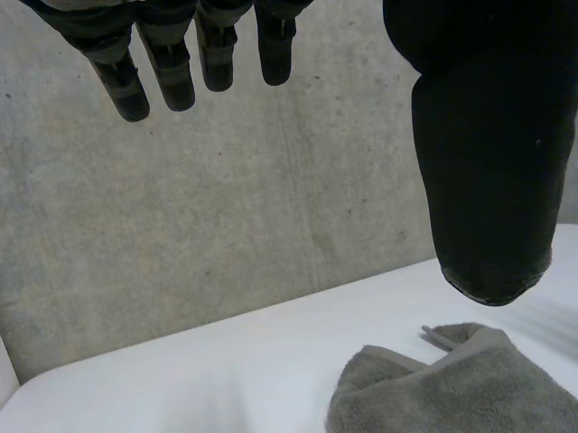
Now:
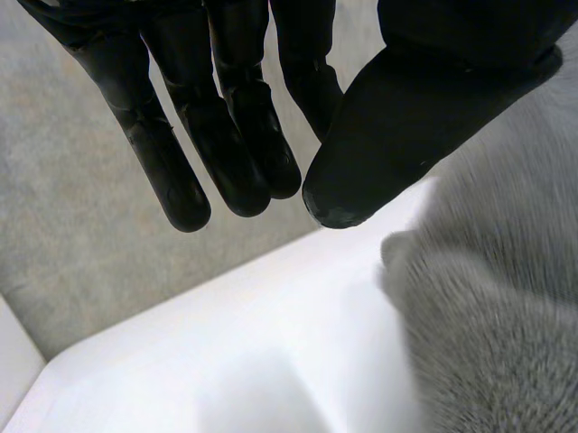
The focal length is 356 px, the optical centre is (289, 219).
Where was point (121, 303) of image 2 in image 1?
[107, 335]
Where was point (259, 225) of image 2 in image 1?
[259, 278]
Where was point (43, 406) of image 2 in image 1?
out of view
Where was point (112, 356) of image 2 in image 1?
[86, 396]
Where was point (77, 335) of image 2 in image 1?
[57, 359]
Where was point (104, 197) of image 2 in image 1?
[112, 228]
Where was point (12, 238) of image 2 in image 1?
[14, 254]
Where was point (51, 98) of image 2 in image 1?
[81, 127]
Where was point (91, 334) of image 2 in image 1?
[71, 361]
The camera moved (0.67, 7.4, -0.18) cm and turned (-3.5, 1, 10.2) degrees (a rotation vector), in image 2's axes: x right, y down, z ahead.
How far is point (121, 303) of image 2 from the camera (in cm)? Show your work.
Match in image 1: (107, 335)
Lens distortion: small
Without the rotation = (107, 335) rotated by (3.5, -1, -10.2) degrees = (124, 343)
Disparity in y = 343 - 303 = 40 px
Pixels from centre = 343 - 219 = 124 px
Depth = (focal length * move down - pixels from centre * move ahead) / disparity = (356 * 7.4 - 124 * (-0.18)) / 40 = (2634.4 - (-22.32)) / 40 = 2656.72 / 40 = 66.4 cm
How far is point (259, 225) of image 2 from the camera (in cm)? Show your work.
Match in image 1: (259, 278)
Lens distortion: small
Without the rotation = (259, 278) rotated by (3.5, -1, -10.2) degrees = (262, 261)
Disparity in y = 261 - 225 = 36 px
Pixels from centre = 261 - 219 = 42 px
Depth = (focal length * move down - pixels from centre * move ahead) / disparity = (356 * 7.4 - 42 * (-0.18)) / 36 = (2634.4 - (-7.56)) / 36 = 2641.96 / 36 = 73.4 cm
